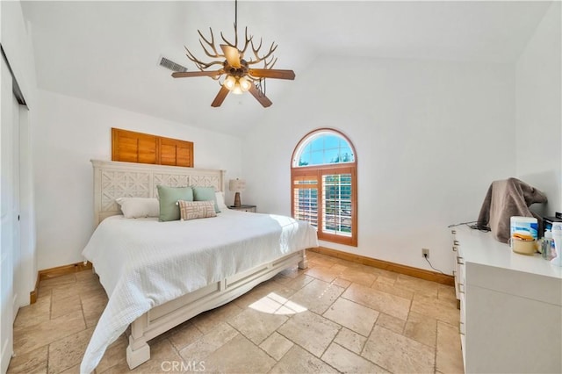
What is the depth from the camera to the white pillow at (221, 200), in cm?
378.5
